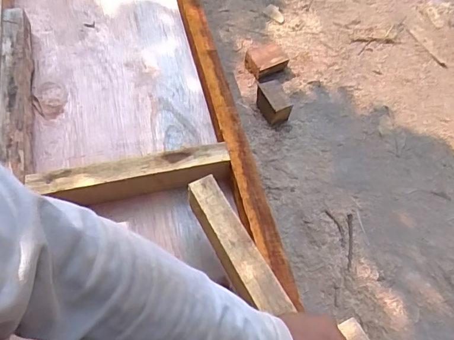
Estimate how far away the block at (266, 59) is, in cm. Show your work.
Opposite edges: (245, 68), (284, 52)
True size ≈ 8.8 cm
Size in the image = sqrt((284 - 245)^2 + (68 - 52)^2) = 42 px
Focal length ≈ 400 px
Depth = focal length * true size / size in the image = 400 * 8.8 / 42 = 83.8 cm
